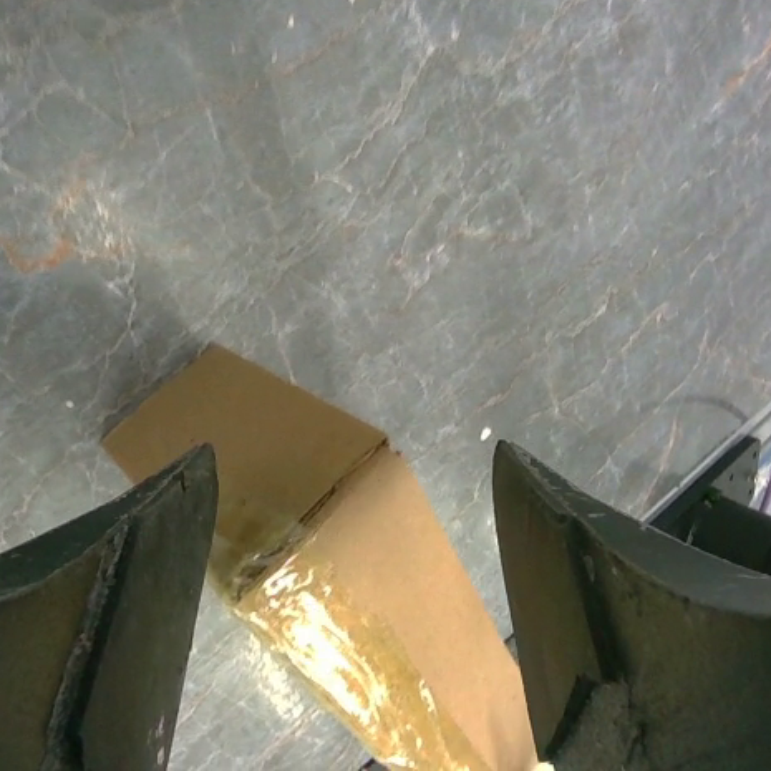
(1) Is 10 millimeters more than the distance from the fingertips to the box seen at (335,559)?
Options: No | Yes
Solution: No
